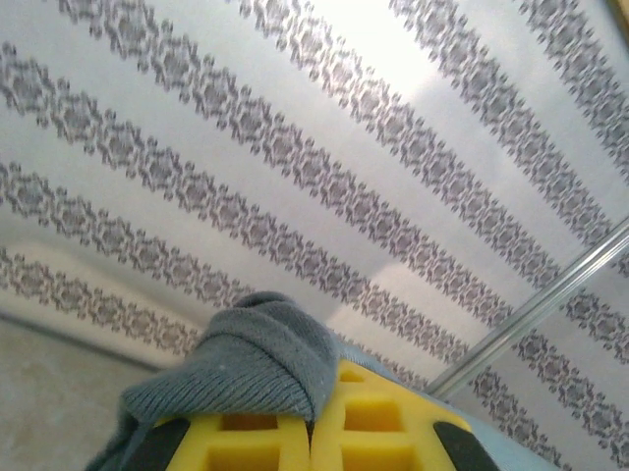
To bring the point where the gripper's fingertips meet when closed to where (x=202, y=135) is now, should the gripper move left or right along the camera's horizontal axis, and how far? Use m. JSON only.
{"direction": "left", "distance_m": 0.148}

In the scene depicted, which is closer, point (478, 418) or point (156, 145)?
point (156, 145)

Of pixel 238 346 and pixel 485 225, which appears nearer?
pixel 238 346

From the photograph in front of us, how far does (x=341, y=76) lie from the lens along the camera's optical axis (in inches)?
21.39

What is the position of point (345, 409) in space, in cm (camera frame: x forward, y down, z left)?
(6.9, 3.1, -0.7)

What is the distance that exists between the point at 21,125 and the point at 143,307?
328mm

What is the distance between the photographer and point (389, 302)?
79.2 centimetres

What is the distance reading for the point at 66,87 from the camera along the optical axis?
18.62 inches

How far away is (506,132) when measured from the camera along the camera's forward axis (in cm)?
65.0

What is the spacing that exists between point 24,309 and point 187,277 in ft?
0.843

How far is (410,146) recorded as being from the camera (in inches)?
24.59

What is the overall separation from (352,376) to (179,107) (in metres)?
0.514

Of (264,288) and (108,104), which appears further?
(264,288)

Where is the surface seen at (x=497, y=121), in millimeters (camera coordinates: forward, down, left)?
(635, -195, -314)

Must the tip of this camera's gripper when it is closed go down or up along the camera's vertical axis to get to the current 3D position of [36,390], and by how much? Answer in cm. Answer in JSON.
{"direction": "down", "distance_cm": 18.2}

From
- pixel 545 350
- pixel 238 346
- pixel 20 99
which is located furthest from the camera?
pixel 545 350

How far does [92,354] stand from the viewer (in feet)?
2.131

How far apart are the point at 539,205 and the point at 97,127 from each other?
2.523ft

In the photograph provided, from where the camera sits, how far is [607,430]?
2.261 ft

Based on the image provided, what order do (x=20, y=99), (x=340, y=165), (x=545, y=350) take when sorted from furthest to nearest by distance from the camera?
(x=545, y=350) > (x=340, y=165) > (x=20, y=99)

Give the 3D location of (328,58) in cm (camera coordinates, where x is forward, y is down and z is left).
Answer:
(52.8, -24.8, -2.8)

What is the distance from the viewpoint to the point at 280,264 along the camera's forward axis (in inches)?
26.93

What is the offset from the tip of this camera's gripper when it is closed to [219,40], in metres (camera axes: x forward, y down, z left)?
(0.393, -0.286, 0.113)

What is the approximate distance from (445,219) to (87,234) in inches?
23.71

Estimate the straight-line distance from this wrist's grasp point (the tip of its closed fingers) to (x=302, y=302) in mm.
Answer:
652

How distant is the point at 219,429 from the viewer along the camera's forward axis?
6.3cm

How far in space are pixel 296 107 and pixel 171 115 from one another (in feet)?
0.563
